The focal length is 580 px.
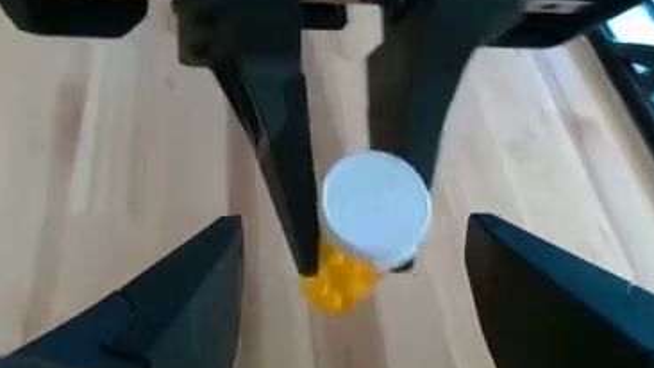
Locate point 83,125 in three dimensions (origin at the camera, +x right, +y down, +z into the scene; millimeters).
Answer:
(-141, -34, 328)

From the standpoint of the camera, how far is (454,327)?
13.84 inches

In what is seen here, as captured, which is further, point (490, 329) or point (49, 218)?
point (49, 218)

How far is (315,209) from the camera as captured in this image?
155 millimetres

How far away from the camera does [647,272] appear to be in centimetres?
44.5

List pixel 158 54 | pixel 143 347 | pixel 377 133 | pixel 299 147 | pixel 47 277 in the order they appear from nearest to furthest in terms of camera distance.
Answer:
pixel 143 347 → pixel 299 147 → pixel 377 133 → pixel 47 277 → pixel 158 54

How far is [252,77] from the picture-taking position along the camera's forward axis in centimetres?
15.0

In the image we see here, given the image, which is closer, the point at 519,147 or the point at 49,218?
the point at 49,218

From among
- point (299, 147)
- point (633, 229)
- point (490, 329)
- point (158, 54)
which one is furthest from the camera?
point (633, 229)

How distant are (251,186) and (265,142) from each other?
19.9cm

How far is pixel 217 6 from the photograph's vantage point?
0.14m

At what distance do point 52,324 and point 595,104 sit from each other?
0.49 meters

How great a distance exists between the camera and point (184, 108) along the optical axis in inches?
14.31

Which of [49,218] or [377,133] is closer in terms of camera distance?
[377,133]

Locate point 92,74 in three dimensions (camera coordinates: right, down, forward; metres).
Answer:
(-0.146, -0.068, 0.350)

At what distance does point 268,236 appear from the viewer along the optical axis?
33.7 centimetres

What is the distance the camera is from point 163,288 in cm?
7.5

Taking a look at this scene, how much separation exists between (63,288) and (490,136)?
1.080 feet

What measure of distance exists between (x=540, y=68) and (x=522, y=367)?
0.51 m

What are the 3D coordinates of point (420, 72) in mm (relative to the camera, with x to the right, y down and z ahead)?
(26, -32, 163)

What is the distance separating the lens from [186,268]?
0.267ft

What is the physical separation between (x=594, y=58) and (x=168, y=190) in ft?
1.56
